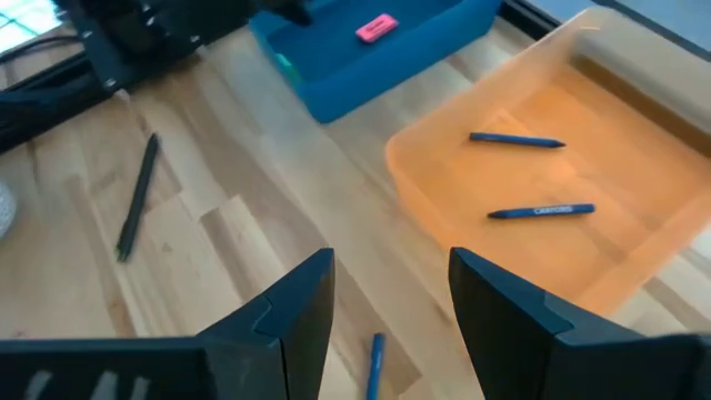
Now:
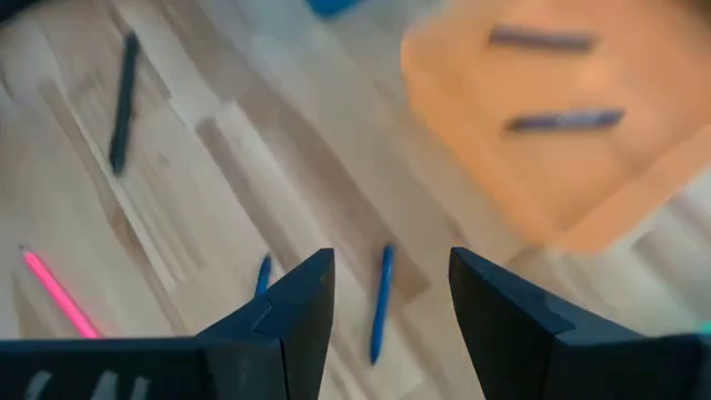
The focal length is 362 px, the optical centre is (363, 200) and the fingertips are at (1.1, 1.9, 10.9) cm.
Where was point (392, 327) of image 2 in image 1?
out of view
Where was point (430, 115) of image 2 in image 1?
[416, 208]
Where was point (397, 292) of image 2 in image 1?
[386, 384]
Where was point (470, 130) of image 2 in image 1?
[454, 220]
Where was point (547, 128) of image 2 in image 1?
[525, 217]
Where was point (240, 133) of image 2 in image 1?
[242, 225]
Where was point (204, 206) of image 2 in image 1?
[201, 292]
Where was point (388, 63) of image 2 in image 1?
[378, 163]
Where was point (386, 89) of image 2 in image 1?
[376, 185]
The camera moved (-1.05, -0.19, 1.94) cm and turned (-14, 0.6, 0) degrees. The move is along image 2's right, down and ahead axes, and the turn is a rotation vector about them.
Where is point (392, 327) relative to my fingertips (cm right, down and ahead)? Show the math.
Match in image 1: out of view, so can't triangulate
Estimated depth ≈ 26.9 cm
Right of the camera = (x - centre x) · depth / focal length = (392 - 363) · 26.9 / 362 = 2.2 cm
Down from the camera = (y - centre y) · depth / focal length = (327 - 200) · 26.9 / 362 = 9.4 cm
Offset = (right, down, depth) - fingertips = (2.2, 9.4, 26.9) - (1.1, 1.9, 10.9) = (1.1, 7.5, 16.0) cm
Between the fingers? no
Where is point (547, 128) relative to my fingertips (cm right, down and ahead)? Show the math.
Match in image 1: (525, 217)
Lens distortion: small
Without the rotation = (525, 217) rotated by (14, -0.6, 0) degrees = (523, 128)
Parallax in x = 523 - 547 = -24 px
Pixels from centre = 523 - 363 = 160 px
Depth = (focal length · move right - pixels from centre · move ahead) / parallax = (362 · (-1.05) - 160 · 1.94) / (-24) = (-380.1 - 310.4) / (-24) = -690.5 / (-24) = 28.8 cm
Right of the camera ≈ 14.8 cm
Down from the camera ≈ -5.8 cm
Offset = (right, down, depth) - fingertips = (14.8, -5.8, 28.8) - (1.1, 1.9, 10.9) = (13.7, -7.7, 17.9) cm
Between the fingers? no
